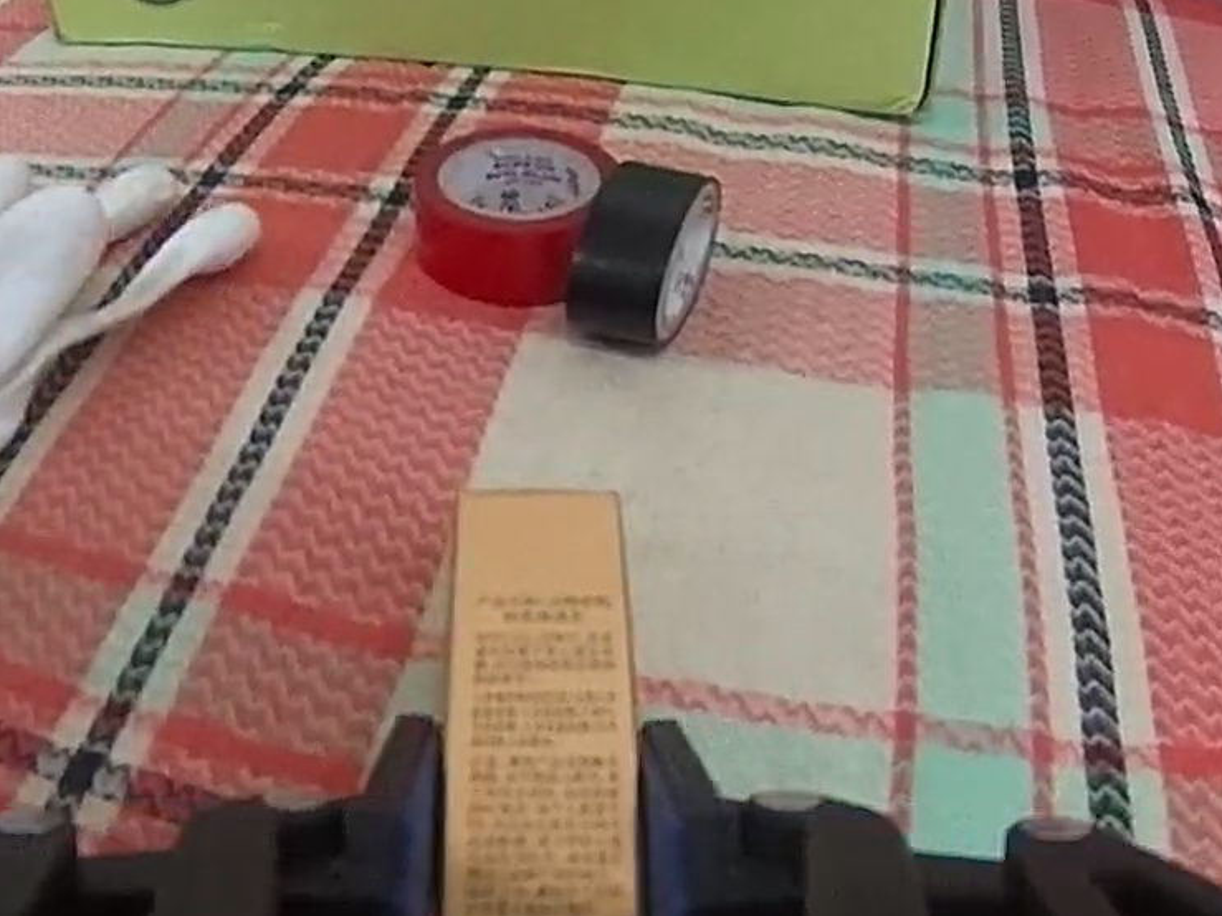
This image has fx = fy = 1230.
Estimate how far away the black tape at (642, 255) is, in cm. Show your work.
Physical size ≈ 3.7 cm
Edges: (622, 345), (661, 169)
Apparent size = √((661 − 622)² + (345 − 169)²) = 180 px
Distance from the camera = focal length × physical size ÷ apparent size = 1230 × 3.7 ÷ 180 = 25.3 cm
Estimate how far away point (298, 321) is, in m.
0.260
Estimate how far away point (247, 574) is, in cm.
20.8
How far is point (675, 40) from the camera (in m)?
0.322
